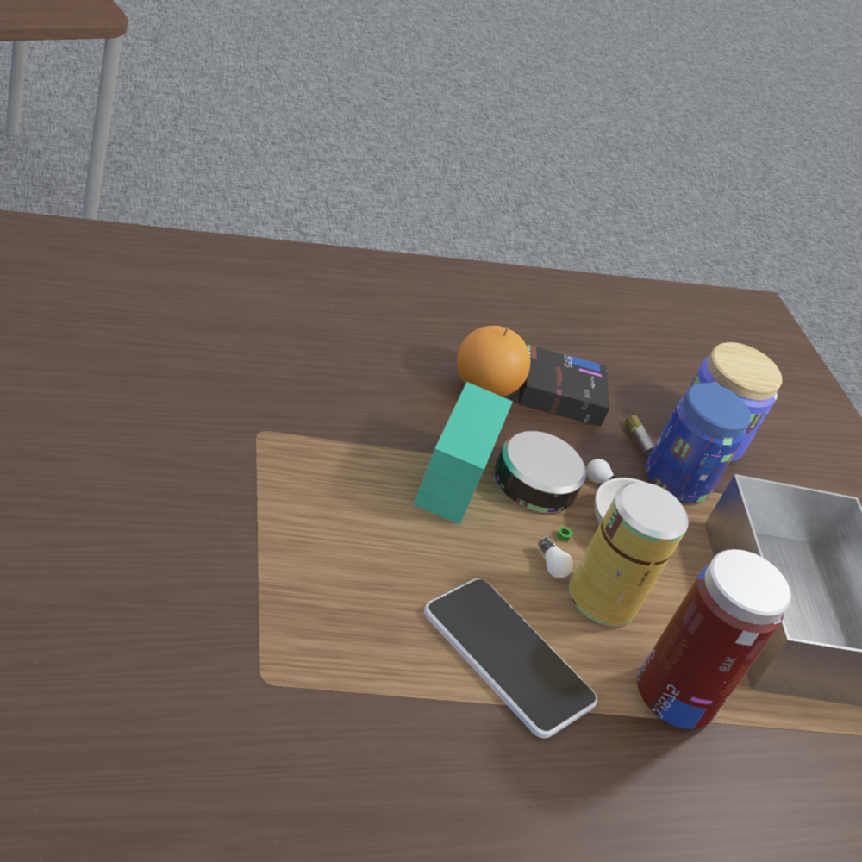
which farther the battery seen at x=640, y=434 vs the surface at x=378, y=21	surface at x=378, y=21
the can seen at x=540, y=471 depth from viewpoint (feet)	4.0
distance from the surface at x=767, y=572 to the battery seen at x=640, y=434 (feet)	1.1
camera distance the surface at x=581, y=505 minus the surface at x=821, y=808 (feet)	0.6
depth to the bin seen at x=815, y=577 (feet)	4.2
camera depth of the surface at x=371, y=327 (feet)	4.5
